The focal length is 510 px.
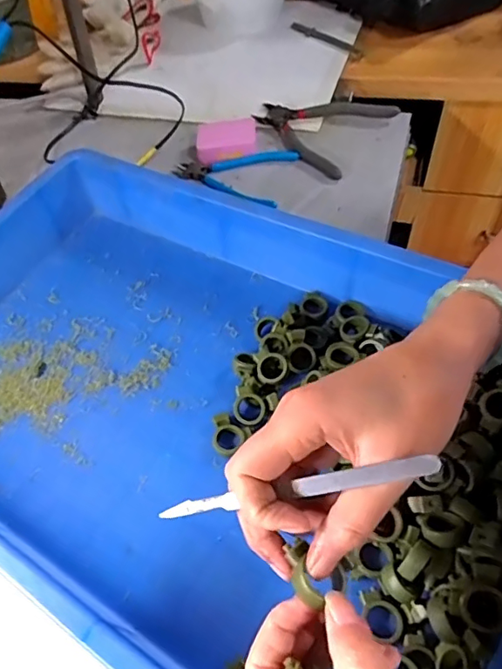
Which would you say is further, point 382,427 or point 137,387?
point 137,387

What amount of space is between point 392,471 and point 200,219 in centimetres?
36.6

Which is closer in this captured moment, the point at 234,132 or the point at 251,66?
the point at 234,132

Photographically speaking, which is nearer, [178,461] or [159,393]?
[178,461]

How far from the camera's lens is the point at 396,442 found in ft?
0.780

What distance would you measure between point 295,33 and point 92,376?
67.1cm

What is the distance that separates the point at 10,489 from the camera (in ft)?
1.336

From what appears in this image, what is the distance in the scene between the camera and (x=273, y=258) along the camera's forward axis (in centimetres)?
51.2

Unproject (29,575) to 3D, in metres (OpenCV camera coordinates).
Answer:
(-0.139, 0.151, 0.297)

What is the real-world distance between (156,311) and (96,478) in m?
0.183

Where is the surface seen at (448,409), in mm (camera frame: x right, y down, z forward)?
(92, 37, 248)

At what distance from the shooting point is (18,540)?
1.243ft

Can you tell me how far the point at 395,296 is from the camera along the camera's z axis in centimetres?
46.4

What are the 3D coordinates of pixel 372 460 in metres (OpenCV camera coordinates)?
(0.056, 0.059, 0.239)

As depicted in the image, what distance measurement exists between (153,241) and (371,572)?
411mm

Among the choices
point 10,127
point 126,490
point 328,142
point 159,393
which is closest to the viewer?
point 126,490

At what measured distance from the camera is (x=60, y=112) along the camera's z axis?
81.1 centimetres

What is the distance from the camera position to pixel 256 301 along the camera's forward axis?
516 mm

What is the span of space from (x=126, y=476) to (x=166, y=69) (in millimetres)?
670

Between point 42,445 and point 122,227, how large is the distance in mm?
287

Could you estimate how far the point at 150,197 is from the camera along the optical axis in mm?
549

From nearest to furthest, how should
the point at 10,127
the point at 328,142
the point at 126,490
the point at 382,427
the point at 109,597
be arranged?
the point at 382,427 < the point at 109,597 < the point at 126,490 < the point at 328,142 < the point at 10,127

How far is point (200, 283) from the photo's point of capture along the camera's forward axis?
0.539 meters
